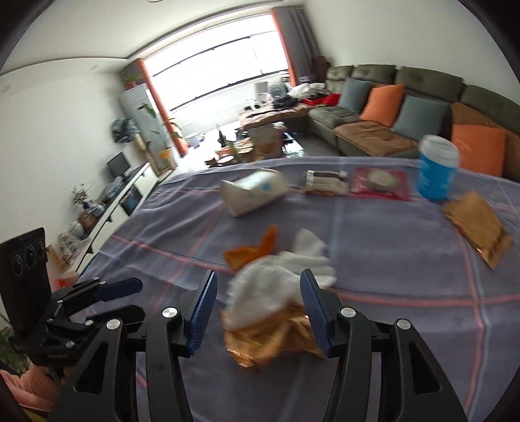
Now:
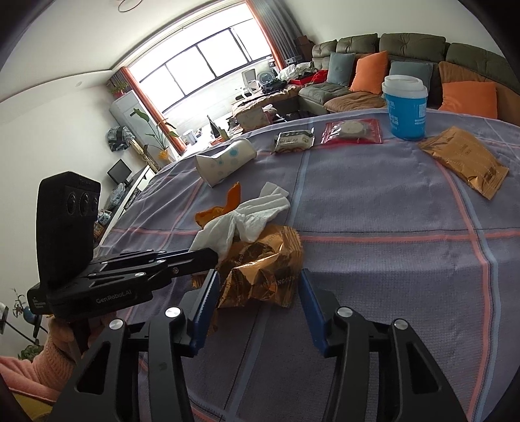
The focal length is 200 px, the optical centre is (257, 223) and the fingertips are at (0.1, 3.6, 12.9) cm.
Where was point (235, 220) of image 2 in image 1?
[284, 278]
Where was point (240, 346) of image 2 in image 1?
[280, 393]
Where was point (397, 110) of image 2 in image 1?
[431, 173]
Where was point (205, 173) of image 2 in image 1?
[232, 202]
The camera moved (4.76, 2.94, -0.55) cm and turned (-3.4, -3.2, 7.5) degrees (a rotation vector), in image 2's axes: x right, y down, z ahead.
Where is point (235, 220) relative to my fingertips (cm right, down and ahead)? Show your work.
In image 1: (284, 278)
Lens distortion: small
With the camera's turn undone = (284, 278) rotated by (3.4, 3.2, -7.5) degrees = (301, 261)
Parallax in x = 301 - 235 = 66 px
Pixels from centre = 301 - 257 = 44 px
Depth = (focal length * move right - pixels from centre * move ahead) / parallax = (200 * 4.76 - 44 * (-0.55)) / 66 = (952 - (-24.2)) / 66 = 976.2 / 66 = 14.8 cm
Right of the camera = (x - centre x) * depth / focal length = (235 - 257) * 14.8 / 200 = -1.6 cm
Down from the camera = (y - centre y) * depth / focal length = (220 - 223) * 14.8 / 200 = -0.2 cm
From the fingertips = (right, down, depth) - fingertips = (-1.6, -0.2, 14.8) - (0.1, 3.6, 12.9) = (-1.7, -3.8, 1.9) cm
Between the fingers? no
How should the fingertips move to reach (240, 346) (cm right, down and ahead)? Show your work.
In image 1: (280, 393)
Lens distortion: too large to triangulate
Estimated depth ~ 11.8 cm
Right of the camera ~ -1.1 cm
Down from the camera ~ 8.4 cm
From the fingertips = (right, down, depth) - fingertips = (-1.1, 8.4, 11.8) - (0.1, 3.6, 12.9) = (-1.2, 4.8, -1.1) cm
Between the fingers? no
